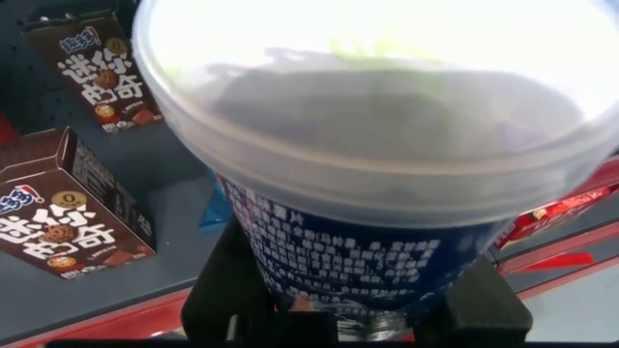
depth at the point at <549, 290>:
113 centimeters
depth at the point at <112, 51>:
35 centimeters
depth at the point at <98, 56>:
35 centimeters
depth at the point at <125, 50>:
36 centimeters
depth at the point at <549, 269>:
106 centimeters
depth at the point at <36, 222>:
24 centimeters
